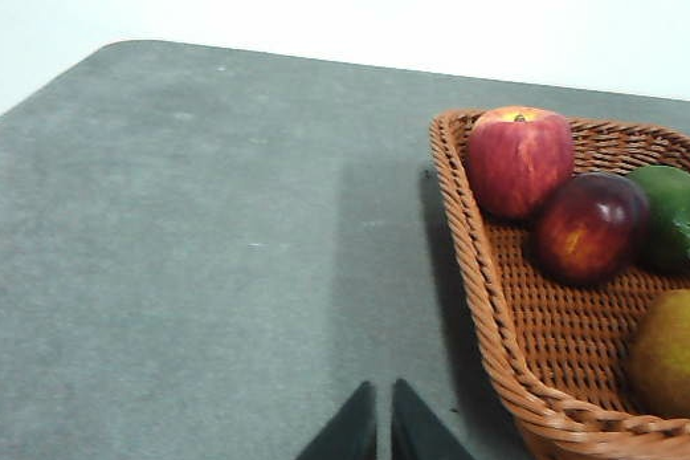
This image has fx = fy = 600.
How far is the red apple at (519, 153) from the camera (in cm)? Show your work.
Actual size ≈ 7.4 cm
Endpoints: (519, 106), (519, 220)
Apparent size = 220 - 106 = 114 px
Distance = focal length * actual size / apparent size = 600 * 7.4 / 114 = 38.9 cm
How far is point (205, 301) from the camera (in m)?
0.31
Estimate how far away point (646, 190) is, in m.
0.36
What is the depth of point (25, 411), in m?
0.24
